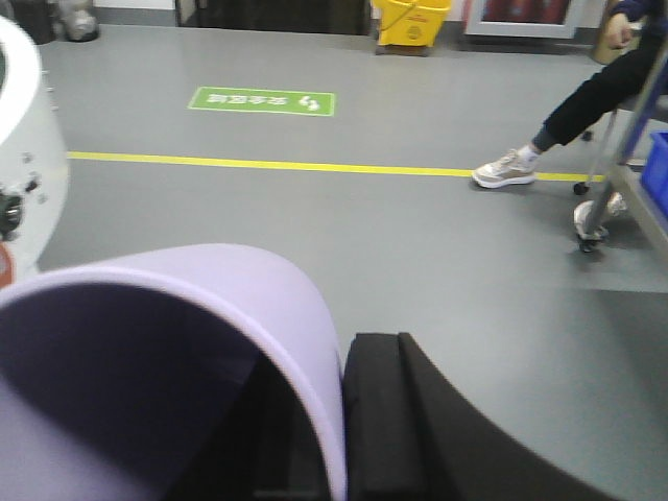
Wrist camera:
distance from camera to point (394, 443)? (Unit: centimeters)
Somewhere near 8.1 cm.
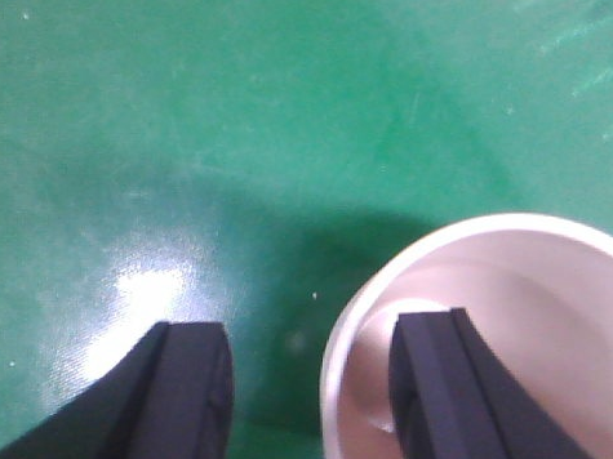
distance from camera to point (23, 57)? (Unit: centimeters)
Somewhere near 23.1 cm.
